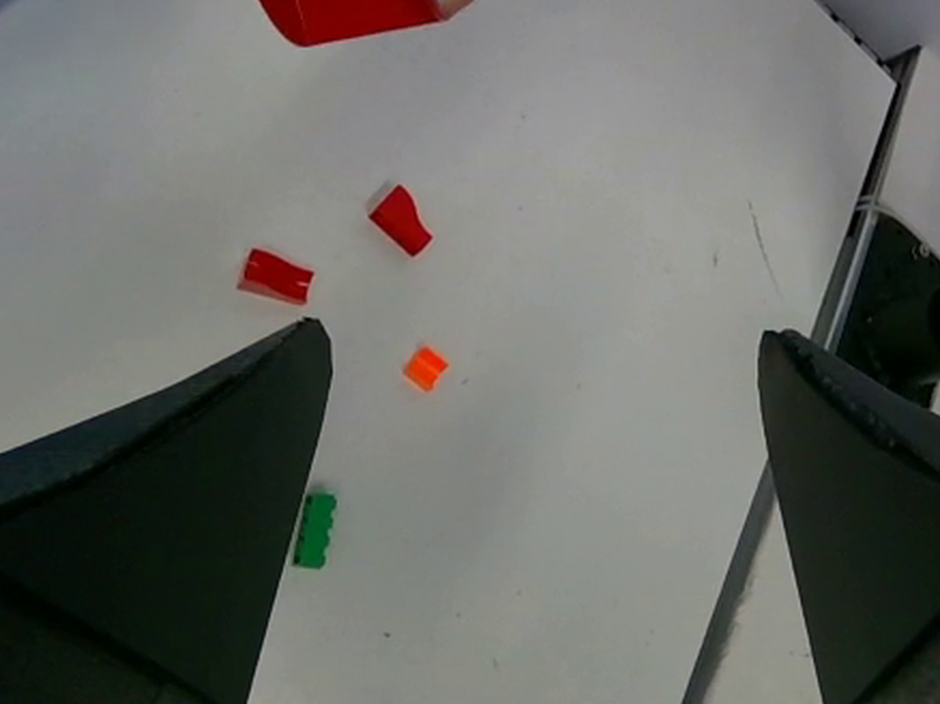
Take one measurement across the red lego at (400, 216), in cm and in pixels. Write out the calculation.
Actual span ≈ 3.2 cm
Edges: (384, 200), (428, 244)
Span in pixels = √((428 − 384)² + (244 − 200)²) = 62 px
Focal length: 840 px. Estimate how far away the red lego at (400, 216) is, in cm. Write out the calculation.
Depth = focal length × actual span ÷ span in pixels = 840 × 3.2 ÷ 62 = 43.4 cm
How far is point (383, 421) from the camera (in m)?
0.411
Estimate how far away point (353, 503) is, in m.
0.393
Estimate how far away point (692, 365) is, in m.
0.518
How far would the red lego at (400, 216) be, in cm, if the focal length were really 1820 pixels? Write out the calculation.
Depth = focal length × actual span ÷ span in pixels = 1820 × 3.2 ÷ 62 = 93.9 cm
